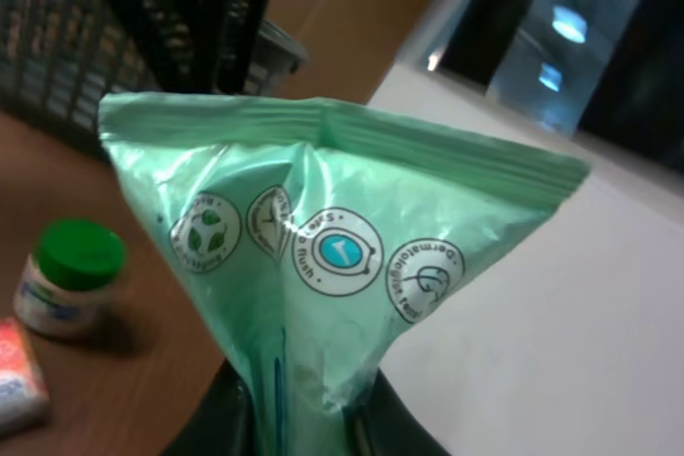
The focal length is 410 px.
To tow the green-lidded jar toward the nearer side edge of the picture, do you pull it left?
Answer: Yes
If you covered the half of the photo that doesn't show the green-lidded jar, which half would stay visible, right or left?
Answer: Left
